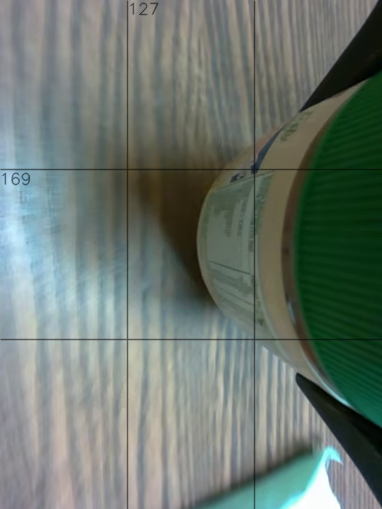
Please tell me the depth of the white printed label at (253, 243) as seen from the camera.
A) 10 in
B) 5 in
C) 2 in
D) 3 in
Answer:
D) 3 in
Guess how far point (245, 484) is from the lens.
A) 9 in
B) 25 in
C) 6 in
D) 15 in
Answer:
C) 6 in
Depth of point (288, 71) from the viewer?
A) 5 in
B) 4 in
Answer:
A) 5 in
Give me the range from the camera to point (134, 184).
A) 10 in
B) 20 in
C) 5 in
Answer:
C) 5 in
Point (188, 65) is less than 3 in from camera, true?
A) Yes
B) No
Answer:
B) No
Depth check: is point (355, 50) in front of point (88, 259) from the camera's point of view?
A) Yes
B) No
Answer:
A) Yes
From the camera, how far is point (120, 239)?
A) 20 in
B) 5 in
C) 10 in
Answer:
B) 5 in
